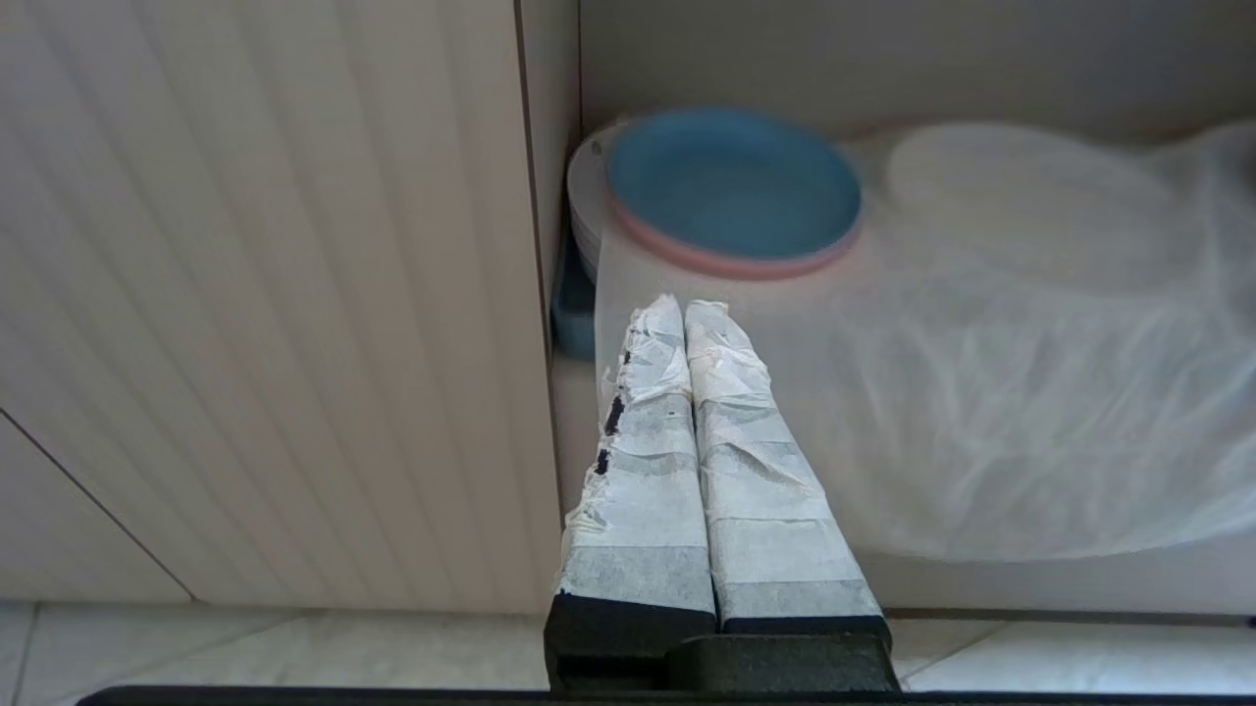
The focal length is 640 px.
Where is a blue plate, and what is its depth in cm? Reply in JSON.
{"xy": [726, 177], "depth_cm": 51.4}
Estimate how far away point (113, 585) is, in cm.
62.3
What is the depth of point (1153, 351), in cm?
43.9
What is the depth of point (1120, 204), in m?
0.521
